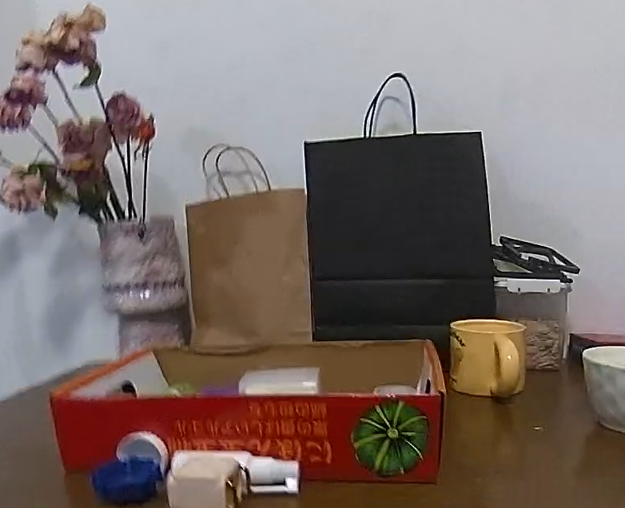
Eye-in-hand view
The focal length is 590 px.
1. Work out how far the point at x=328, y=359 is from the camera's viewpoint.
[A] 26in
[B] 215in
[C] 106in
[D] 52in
A
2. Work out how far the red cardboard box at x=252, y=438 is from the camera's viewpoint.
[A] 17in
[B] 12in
A
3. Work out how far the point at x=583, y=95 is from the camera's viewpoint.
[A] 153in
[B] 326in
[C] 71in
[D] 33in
D
